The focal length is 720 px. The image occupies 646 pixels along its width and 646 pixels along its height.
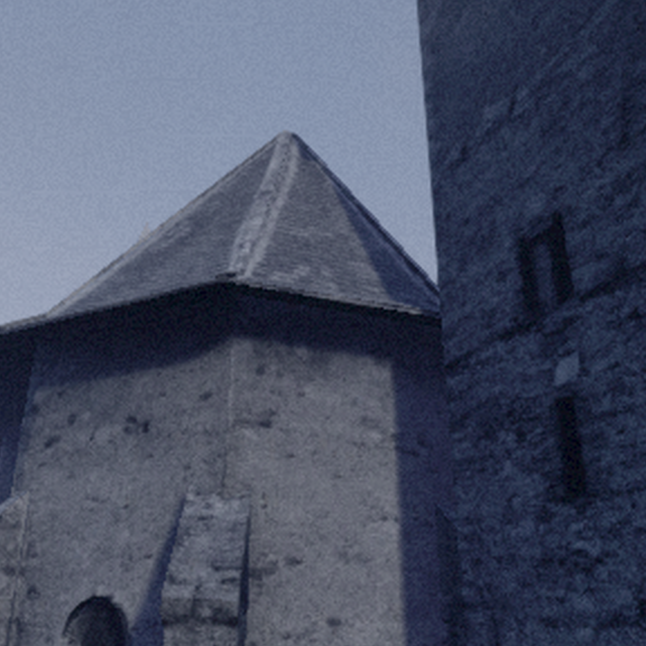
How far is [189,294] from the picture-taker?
8012 mm

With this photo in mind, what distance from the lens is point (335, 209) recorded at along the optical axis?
10.7 meters

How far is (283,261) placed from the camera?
8.99 m

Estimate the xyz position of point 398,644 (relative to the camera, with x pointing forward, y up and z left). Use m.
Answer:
(7.72, -3.33, -0.73)

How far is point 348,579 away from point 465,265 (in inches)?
141

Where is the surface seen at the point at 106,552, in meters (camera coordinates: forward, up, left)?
(7.92, -2.57, 2.45)

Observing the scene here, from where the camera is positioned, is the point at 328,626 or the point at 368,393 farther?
the point at 368,393

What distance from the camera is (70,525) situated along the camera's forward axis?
27.2 ft

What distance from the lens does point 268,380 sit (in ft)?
26.6

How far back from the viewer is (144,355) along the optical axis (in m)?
8.64

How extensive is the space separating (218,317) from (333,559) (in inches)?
115

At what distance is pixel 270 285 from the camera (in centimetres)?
774

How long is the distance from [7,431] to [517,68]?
39.8 ft

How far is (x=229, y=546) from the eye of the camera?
681 cm

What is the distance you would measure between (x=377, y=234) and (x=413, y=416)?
300 centimetres

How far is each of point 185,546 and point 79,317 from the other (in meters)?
3.21

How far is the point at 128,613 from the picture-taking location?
297 inches

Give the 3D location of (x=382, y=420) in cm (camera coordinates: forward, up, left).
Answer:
(853, -112, -64)

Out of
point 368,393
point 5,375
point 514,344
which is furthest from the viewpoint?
point 5,375

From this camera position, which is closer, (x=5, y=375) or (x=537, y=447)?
(x=537, y=447)

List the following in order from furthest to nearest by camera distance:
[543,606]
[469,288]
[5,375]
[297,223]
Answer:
[5,375] > [297,223] > [469,288] > [543,606]

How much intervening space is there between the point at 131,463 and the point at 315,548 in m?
2.31

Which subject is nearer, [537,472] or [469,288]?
[537,472]
